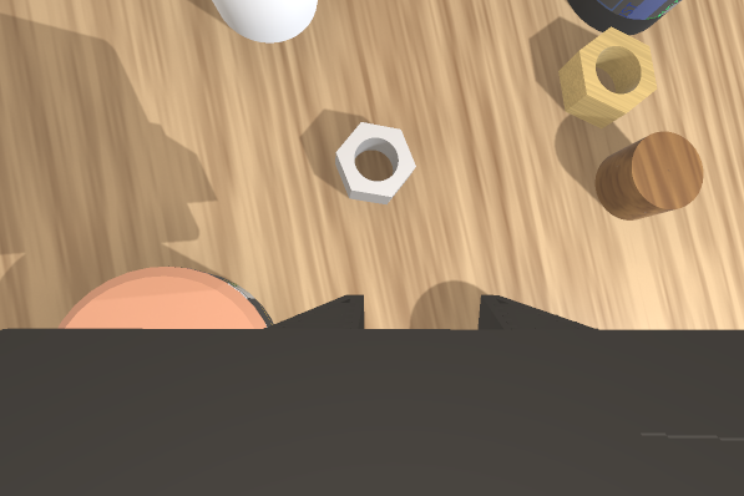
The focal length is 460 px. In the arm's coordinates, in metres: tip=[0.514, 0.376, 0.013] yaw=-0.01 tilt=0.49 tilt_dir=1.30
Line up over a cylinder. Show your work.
Cylinder: at (649, 177)
Going straight down, the gripper lands at: (381, 311)
Gap right in the picture ~ 0.123 m
Gap up in the picture ~ 0.063 m
Picture right, in the arm's axes = (cos(yaw), sin(yaw)) = (cos(-0.01), sin(-0.01)) = (1.000, -0.010)
Picture up, in the arm's axes = (-sin(yaw), cos(yaw)) = (0.010, 1.000)
Move = gap right * picture right + gap up * picture up = 0.123 * (1.000, -0.010) + 0.063 * (0.010, 1.000) = (0.124, 0.062) m
Target = tip + move = (0.514, 0.376) + (0.124, 0.062) = (0.638, 0.438) m
Distance to move = sqrt(0.124**2 + 0.062**2) = 0.139 m
Lined up already (within 0.02 m)? 0.139 >= 0.02, so no
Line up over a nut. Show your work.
Nut: at (380, 143)
Going straight down, the gripper lands at: (381, 311)
Gap right in the picture ~ -0.002 m
Gap up in the picture ~ 0.079 m
Picture right, in the arm's axes = (cos(yaw), sin(yaw)) = (cos(-0.01), sin(-0.01)) = (1.000, -0.010)
Picture up, in the arm's axes = (-sin(yaw), cos(yaw)) = (0.010, 1.000)
Move = gap right * picture right + gap up * picture up = -0.002 * (1.000, -0.010) + 0.079 * (0.010, 1.000) = (-0.001, 0.079) m
Target = tip + move = (0.514, 0.376) + (-0.001, 0.079) = (0.513, 0.455) m
Distance to move = sqrt((-0.001)**2 + 0.079**2) = 0.079 m
Lined up already (within 0.02 m)? 0.079 >= 0.02, so no
